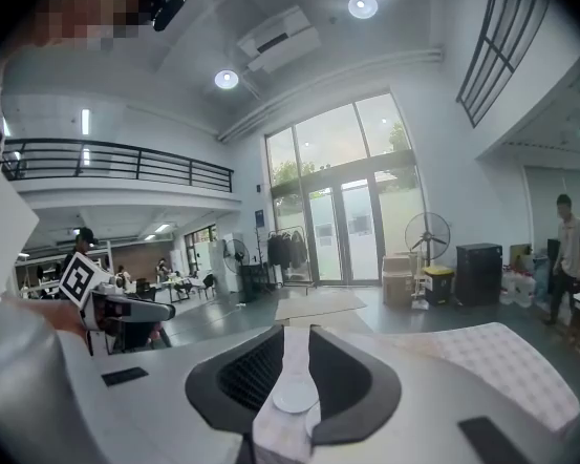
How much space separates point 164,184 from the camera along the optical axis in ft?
8.370

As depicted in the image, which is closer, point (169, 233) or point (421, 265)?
point (421, 265)

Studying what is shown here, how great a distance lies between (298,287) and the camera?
3.819 m

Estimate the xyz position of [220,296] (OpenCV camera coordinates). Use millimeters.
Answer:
(-1880, 1699, 3833)

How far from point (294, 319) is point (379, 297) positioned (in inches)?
63.05

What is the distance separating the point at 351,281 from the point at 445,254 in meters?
1.965

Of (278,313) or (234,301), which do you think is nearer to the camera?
(278,313)

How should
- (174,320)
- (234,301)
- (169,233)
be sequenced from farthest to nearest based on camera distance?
(169,233) > (234,301) > (174,320)

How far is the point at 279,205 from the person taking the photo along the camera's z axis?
4107 mm

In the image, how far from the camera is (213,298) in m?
3.703

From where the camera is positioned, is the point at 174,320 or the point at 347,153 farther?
the point at 347,153

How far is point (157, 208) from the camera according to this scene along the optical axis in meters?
2.961

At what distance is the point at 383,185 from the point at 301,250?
2241 mm

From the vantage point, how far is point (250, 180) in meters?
4.216

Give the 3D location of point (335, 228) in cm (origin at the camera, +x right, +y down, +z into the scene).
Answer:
(101.3, -9.0, 343.8)

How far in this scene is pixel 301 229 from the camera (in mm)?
3638

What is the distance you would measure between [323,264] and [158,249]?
6.019m

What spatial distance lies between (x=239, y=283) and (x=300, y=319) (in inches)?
89.29

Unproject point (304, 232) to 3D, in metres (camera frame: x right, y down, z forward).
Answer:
(0.350, 0.011, 3.731)

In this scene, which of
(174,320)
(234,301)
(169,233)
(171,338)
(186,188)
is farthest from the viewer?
(169,233)

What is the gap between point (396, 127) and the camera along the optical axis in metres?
2.639

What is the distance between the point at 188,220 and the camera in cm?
494.6

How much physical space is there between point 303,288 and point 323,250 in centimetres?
105.6
